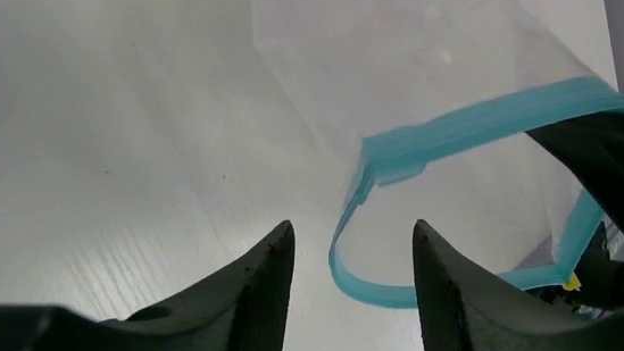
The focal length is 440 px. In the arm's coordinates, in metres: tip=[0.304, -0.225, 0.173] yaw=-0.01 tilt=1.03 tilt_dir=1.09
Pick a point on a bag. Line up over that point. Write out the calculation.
Bag: at (417, 70)
Spot straight below the gripper: (197, 200)
Offset right in the image ≈ 0.186 m
Offset up in the image ≈ 0.103 m
Image right, in the arm's axes = (cos(yaw), sin(yaw)) = (cos(-0.01), sin(-0.01)) = (1.000, -0.010)
Image up, in the arm's axes = (-sin(yaw), cos(yaw)) = (0.010, 1.000)
Move = offset right × image right + offset up × image up = 0.186 × (1.000, -0.010) + 0.103 × (0.010, 1.000) = (0.187, 0.101) m
New position = tip + move = (0.304, -0.225) + (0.187, 0.101) = (0.491, -0.124) m
Length of the move = √(0.187² + 0.101²) = 0.213 m
Lined up before moving (within 0.02 m)? 0.213 ≥ 0.02, so no
